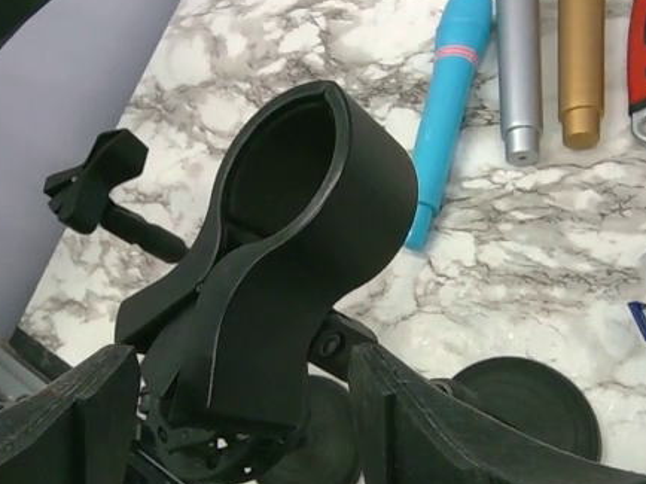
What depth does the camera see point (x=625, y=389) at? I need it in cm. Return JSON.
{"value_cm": 38.6}

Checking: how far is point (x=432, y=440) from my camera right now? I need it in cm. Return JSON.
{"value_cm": 8.3}

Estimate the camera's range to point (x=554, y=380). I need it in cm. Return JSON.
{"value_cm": 39.8}

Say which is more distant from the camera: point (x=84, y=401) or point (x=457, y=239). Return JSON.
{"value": "point (x=457, y=239)"}

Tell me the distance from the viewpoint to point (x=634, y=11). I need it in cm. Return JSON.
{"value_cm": 47.5}

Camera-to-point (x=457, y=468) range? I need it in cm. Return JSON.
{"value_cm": 7.0}

